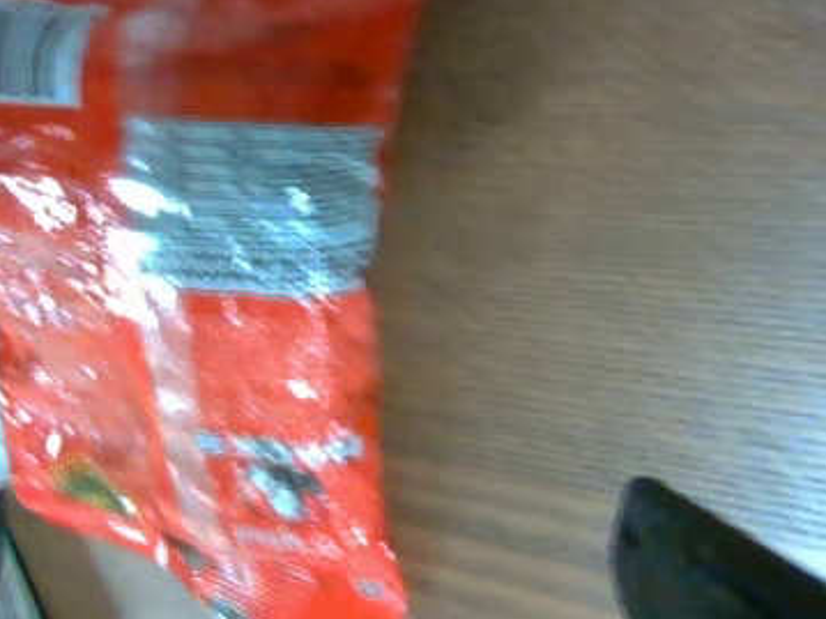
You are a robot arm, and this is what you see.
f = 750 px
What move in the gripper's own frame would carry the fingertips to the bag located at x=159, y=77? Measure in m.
0.025 m to the left, then 0.044 m up, then 0.055 m forward
